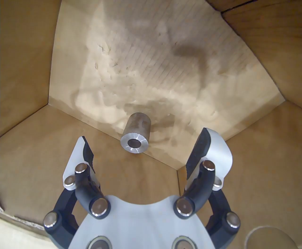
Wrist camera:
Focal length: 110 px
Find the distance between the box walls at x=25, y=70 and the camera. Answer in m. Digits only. 0.112
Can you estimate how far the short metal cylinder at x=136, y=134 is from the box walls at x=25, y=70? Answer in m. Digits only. 0.142
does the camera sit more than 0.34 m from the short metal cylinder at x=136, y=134 no
